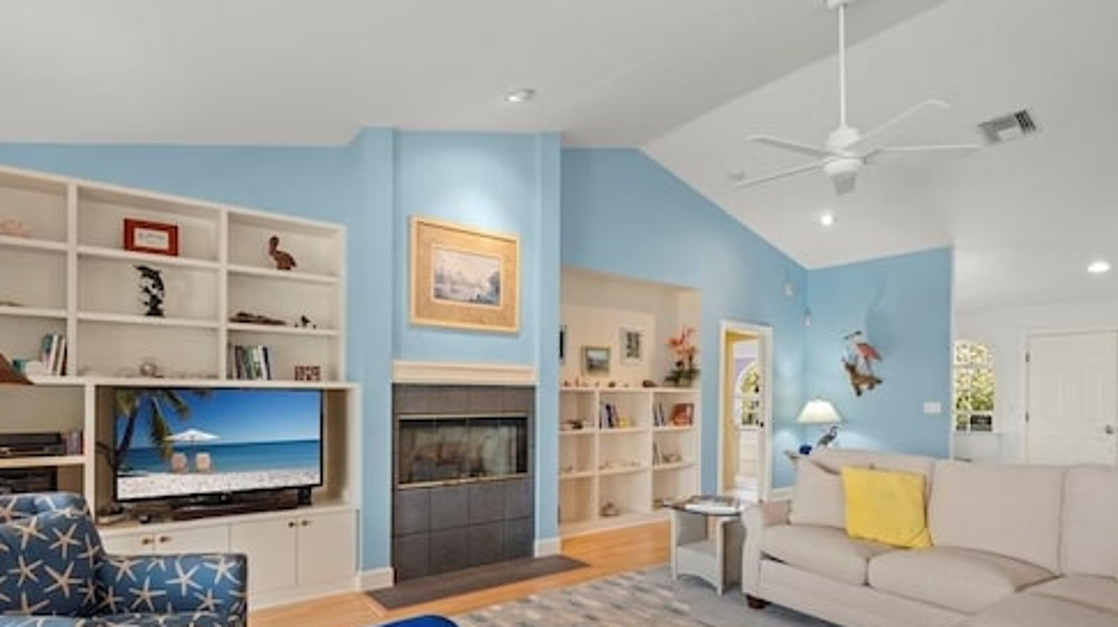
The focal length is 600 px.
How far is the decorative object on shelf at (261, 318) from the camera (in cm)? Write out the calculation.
Edges: (230, 317), (286, 321)
Actual span ≈ 34.7 cm
Span in pixels = √((286 - 230)² + (321 - 317)²) = 56 px
Depth = focal length × actual span / span in pixels = 600 × 34.7 / 56 = 371.8 cm
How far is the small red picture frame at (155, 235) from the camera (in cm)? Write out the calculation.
Edges: (122, 234), (180, 240)
Actual span ≈ 33.0 cm
Span in pixels = √((180 - 122)² + (240 - 234)²) = 58 px
Depth = focal length × actual span / span in pixels = 600 × 33.0 / 58 = 341.4 cm
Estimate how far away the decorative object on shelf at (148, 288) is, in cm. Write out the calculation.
Edges: (147, 265), (156, 317)
Actual span ≈ 31.1 cm
Span in pixels = √((156 - 147)² + (317 - 265)²) = 53 px
Depth = focal length × actual span / span in pixels = 600 × 31.1 / 53 = 352.1 cm
